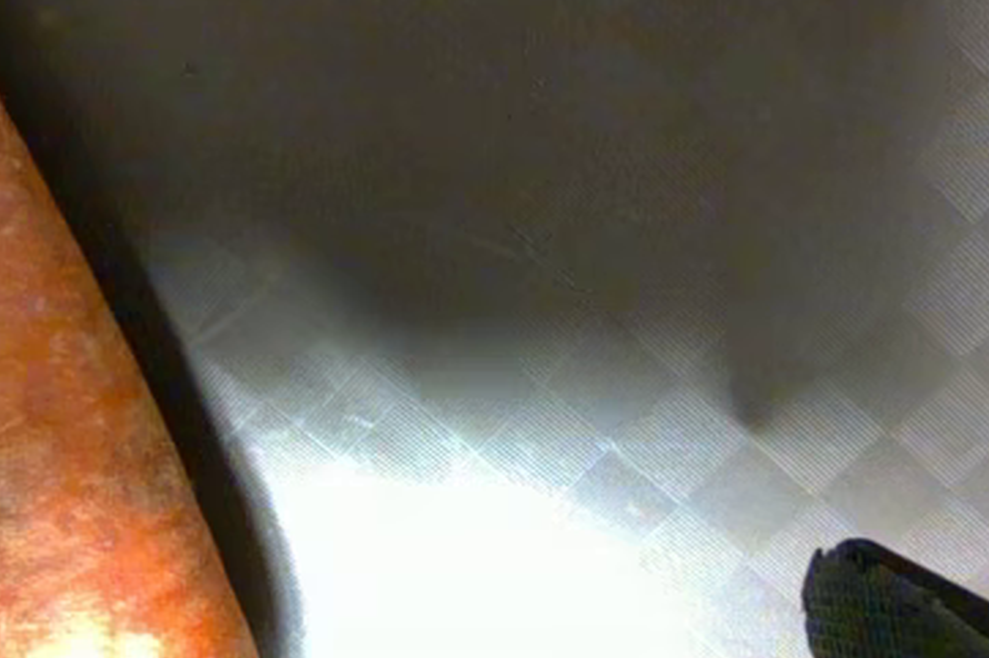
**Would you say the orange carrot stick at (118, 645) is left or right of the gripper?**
left

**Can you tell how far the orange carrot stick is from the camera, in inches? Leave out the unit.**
3.7

